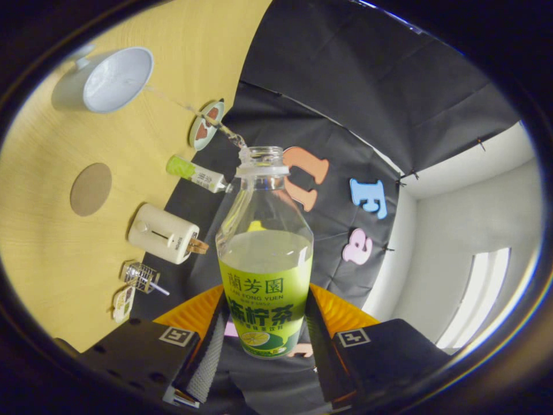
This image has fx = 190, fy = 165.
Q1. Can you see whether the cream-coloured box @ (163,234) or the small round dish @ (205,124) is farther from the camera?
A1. the small round dish

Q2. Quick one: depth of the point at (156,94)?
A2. 231 millimeters

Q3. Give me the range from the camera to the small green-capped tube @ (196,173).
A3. 527 millimeters

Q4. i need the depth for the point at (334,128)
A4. 972 millimeters

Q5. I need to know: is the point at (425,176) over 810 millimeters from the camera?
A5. yes

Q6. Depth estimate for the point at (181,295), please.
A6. 620 millimeters

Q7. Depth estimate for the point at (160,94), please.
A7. 242 millimeters

